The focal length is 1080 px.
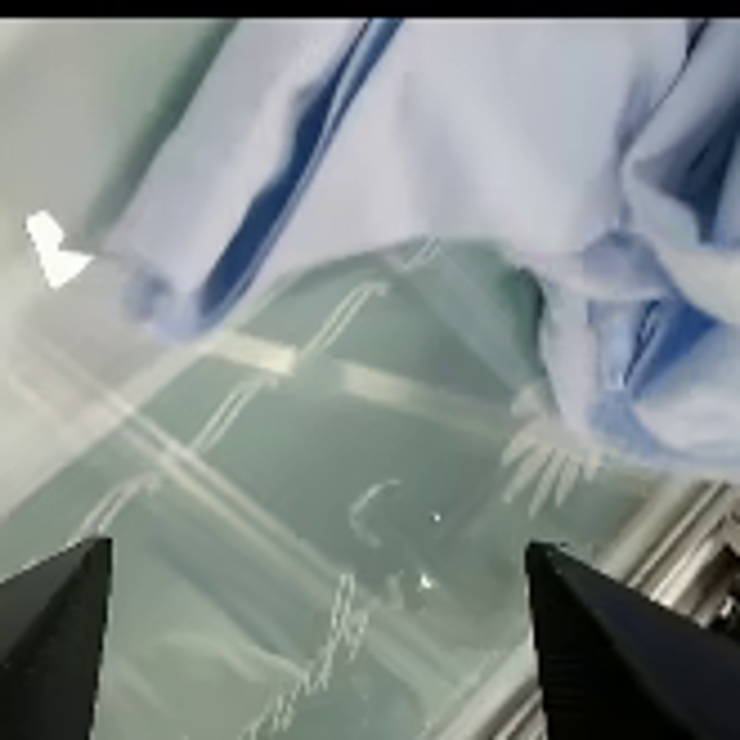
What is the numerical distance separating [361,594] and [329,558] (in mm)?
30

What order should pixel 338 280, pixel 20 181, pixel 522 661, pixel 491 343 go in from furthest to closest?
1. pixel 522 661
2. pixel 491 343
3. pixel 338 280
4. pixel 20 181

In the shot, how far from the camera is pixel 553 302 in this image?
0.317m

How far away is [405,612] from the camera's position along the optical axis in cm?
35.1

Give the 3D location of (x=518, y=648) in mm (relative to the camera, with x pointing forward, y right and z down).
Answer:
(453, 63, 118)

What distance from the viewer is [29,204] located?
0.171 m

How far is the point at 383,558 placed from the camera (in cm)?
32.2

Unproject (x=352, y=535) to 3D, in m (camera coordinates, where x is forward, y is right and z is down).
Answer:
(0.301, -0.005, 0.047)

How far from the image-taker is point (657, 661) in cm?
8.6

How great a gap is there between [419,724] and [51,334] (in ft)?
0.900

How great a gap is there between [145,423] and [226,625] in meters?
0.079

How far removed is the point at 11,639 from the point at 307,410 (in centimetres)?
17.1

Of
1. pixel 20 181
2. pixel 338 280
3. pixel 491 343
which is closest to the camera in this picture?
pixel 20 181

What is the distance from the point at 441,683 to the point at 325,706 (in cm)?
8.0

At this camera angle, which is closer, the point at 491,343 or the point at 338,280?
the point at 338,280

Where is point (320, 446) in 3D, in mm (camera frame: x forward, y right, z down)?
(268, -12, 19)

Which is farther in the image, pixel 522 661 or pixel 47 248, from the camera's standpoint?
pixel 522 661

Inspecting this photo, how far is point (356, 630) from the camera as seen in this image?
0.330 metres

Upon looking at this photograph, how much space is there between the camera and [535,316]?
0.323m

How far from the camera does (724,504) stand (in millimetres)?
573

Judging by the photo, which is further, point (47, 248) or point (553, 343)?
point (553, 343)

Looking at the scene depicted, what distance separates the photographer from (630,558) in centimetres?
51.6

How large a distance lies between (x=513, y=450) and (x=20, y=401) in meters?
0.202
